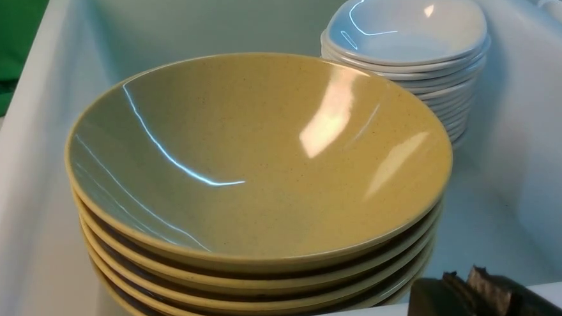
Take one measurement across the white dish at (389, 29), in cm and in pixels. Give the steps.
Real size ≈ 12.7 cm
Opposite edges: (328, 28), (486, 32)
Size in pixels = √((486 - 328)² + (32 - 28)²) = 158 px
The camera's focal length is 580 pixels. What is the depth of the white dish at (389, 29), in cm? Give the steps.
Depth = focal length · real size / size in pixels = 580 · 12.7 / 158 = 46.6 cm
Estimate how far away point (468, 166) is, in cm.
52.6
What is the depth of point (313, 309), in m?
0.29
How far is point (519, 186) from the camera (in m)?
0.46
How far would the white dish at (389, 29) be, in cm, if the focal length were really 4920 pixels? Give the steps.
Depth = focal length · real size / size in pixels = 4920 · 12.7 / 158 = 395.5 cm
